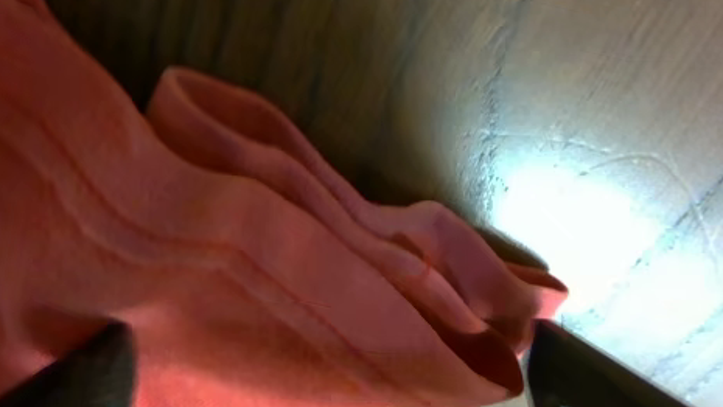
From the lens, the surface at column 658, row 358 is about 11.8 cm away.
From the lens, the surface at column 322, row 221 is about 8.7 cm away.
From the lens, the surface at column 401, row 333 is about 9.2 cm away.
From the lens, the surface at column 720, row 30 is about 8.9 cm away.
From the lens, the surface at column 285, row 146 is about 8.5 cm away.
